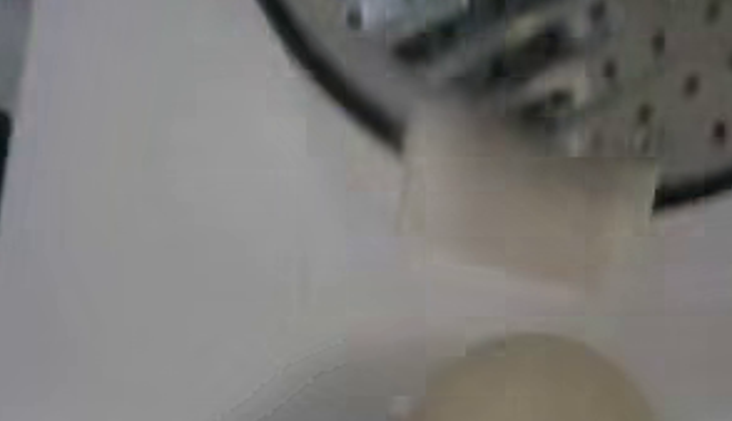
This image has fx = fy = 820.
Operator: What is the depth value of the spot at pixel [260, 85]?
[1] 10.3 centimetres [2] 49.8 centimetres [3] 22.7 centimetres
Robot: [2]
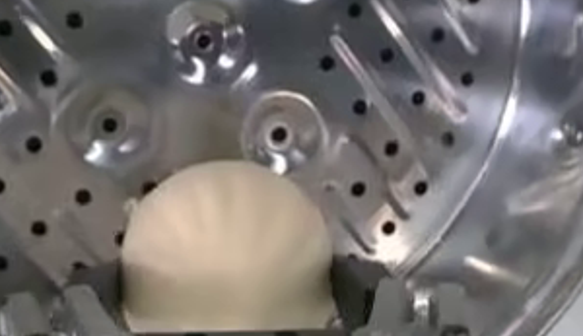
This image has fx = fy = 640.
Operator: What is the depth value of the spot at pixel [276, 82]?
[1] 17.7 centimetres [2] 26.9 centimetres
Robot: [2]
